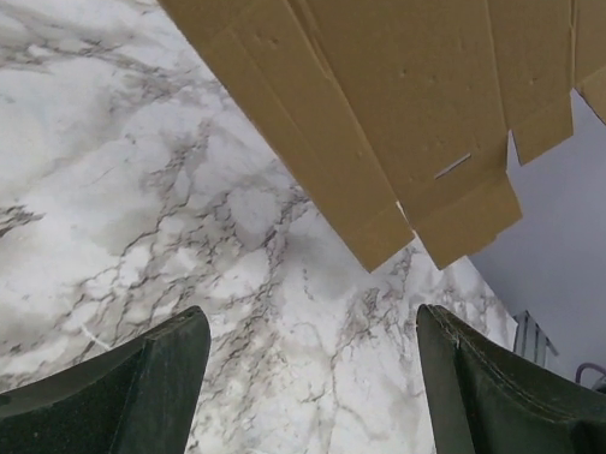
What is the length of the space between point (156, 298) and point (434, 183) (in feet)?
0.60

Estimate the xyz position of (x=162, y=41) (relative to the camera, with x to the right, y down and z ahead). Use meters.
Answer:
(-0.128, -0.170, 0.453)

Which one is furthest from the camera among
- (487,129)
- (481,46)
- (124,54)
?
(124,54)

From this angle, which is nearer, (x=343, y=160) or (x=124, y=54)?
(x=343, y=160)

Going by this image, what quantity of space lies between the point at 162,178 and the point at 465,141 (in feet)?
0.69

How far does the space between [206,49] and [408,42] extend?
0.316ft

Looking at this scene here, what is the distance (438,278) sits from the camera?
59.2cm

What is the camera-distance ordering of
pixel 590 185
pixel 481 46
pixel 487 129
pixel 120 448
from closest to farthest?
pixel 120 448 → pixel 481 46 → pixel 487 129 → pixel 590 185

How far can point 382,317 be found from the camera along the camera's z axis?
0.44 m

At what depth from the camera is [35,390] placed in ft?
0.27

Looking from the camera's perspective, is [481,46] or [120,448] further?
[481,46]

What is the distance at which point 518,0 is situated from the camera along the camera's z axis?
0.773 feet

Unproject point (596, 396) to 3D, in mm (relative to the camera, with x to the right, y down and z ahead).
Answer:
(48, 28, 72)

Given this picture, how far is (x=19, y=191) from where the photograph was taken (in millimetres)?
263

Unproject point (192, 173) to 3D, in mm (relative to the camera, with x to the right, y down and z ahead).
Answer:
(-84, -41, 372)

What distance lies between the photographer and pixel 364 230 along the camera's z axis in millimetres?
298

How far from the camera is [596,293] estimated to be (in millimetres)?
687

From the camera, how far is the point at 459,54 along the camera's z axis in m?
0.24

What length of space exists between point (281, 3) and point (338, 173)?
95mm

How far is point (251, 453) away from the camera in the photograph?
0.866 ft

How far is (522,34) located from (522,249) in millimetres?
544

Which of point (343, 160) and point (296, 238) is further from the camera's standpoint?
point (296, 238)

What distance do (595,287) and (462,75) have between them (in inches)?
23.46
